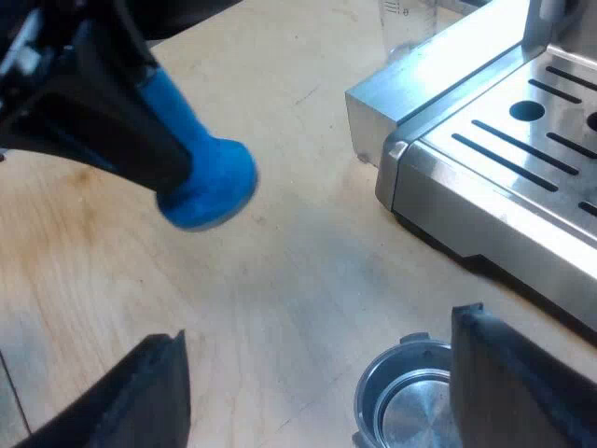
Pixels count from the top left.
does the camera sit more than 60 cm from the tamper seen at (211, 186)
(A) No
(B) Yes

(A)

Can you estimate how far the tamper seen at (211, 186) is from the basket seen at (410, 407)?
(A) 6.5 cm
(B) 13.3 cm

(B)

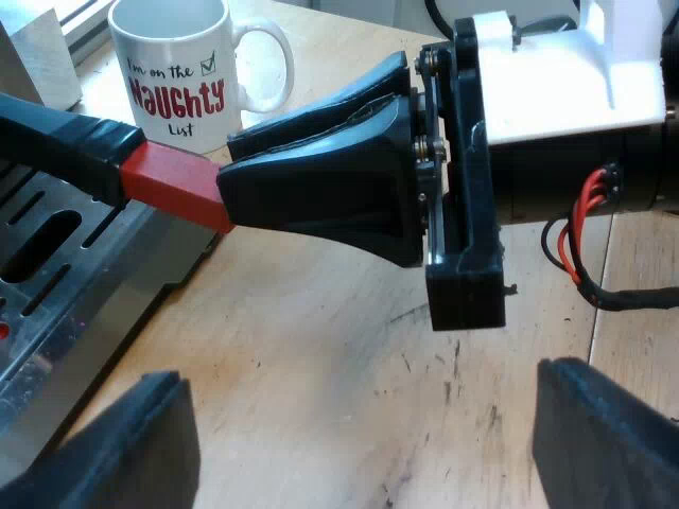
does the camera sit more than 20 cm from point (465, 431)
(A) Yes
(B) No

(A)

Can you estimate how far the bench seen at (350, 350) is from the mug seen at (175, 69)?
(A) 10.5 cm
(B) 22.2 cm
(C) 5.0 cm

(B)

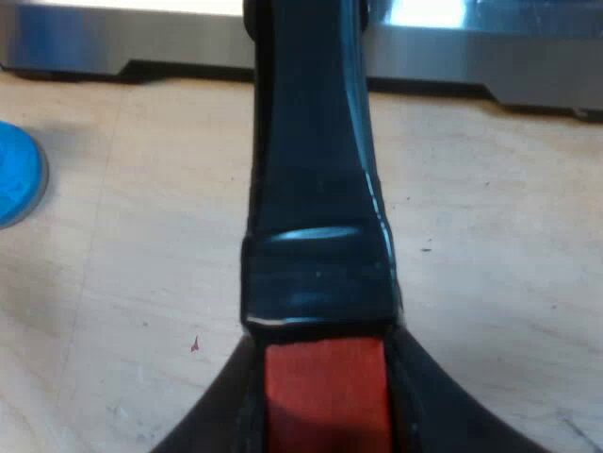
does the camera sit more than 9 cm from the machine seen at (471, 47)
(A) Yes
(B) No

(A)

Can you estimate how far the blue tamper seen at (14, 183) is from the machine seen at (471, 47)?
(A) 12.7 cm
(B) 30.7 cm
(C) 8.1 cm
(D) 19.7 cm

(D)

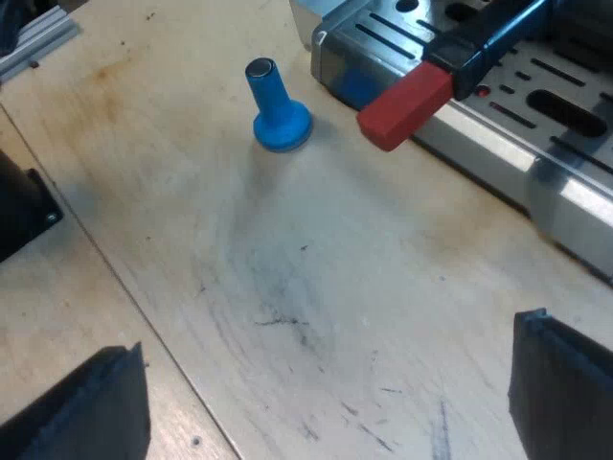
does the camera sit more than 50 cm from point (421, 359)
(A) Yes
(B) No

(B)

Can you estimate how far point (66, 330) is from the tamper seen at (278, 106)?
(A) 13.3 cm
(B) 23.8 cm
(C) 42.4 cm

(B)

